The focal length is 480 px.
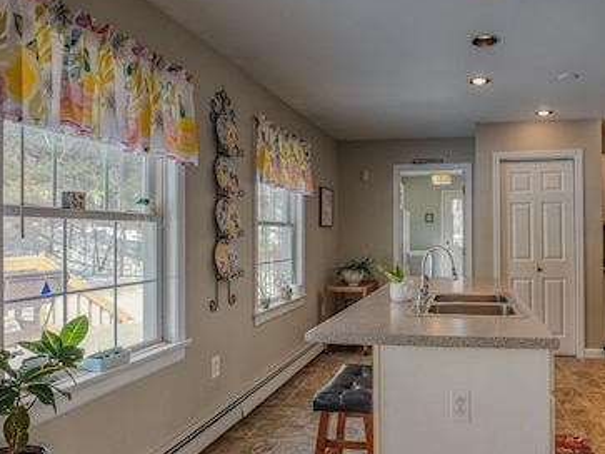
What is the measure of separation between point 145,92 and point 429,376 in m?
1.74

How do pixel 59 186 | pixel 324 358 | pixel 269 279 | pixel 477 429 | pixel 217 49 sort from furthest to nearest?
pixel 324 358
pixel 269 279
pixel 217 49
pixel 59 186
pixel 477 429

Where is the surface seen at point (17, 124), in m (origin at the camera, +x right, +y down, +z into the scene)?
(-0.96, -0.35, 1.86)

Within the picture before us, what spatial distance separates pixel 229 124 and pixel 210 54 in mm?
413

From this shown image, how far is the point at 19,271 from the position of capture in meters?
1.89

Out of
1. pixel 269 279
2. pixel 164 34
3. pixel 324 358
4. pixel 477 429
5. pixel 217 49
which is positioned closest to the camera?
pixel 477 429

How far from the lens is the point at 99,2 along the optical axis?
2.15 m

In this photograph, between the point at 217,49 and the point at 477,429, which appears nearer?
the point at 477,429

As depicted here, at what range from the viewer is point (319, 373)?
429 centimetres

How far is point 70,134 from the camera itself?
196 cm

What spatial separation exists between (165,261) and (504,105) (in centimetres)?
300

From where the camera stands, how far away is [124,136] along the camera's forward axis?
2.20 m

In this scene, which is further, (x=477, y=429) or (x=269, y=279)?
(x=269, y=279)

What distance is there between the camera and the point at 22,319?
1.90 m

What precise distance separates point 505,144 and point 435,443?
3546 millimetres

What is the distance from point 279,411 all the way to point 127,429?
4.33 feet

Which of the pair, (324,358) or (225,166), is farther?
(324,358)

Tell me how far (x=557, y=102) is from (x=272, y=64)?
92.9 inches

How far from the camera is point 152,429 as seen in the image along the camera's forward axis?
2.43 meters

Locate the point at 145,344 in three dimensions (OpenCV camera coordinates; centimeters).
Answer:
(-74, 58, 252)

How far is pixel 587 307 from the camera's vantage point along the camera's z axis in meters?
4.20

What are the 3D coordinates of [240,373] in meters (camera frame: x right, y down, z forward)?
(-0.38, 0.97, 3.29)

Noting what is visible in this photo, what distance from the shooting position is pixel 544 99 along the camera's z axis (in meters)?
3.65
